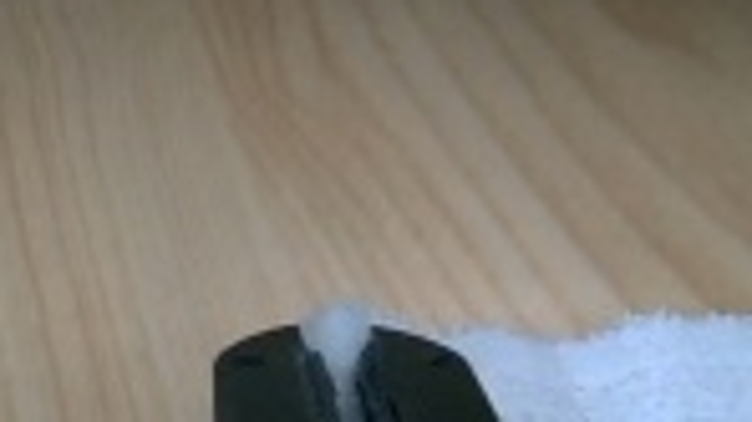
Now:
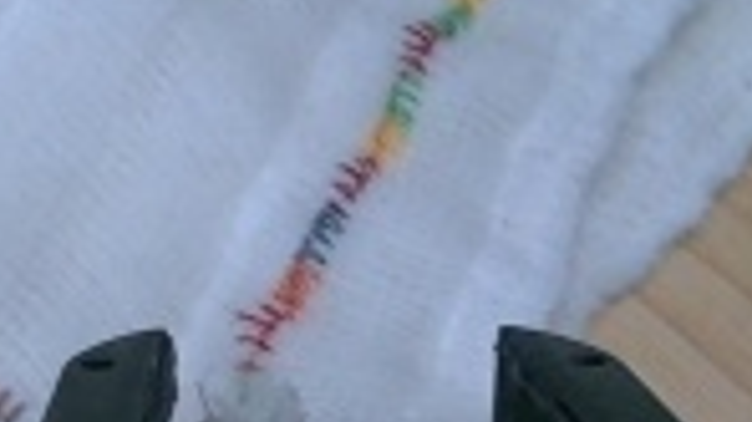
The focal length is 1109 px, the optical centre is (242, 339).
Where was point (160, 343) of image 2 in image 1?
on the gripper
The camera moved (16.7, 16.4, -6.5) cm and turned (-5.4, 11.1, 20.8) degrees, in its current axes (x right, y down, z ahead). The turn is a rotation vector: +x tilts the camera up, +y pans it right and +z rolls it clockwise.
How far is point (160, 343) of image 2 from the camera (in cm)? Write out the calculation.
In image 1: it moves with the camera, so can't triangulate
Estimated depth ≈ 9.8 cm
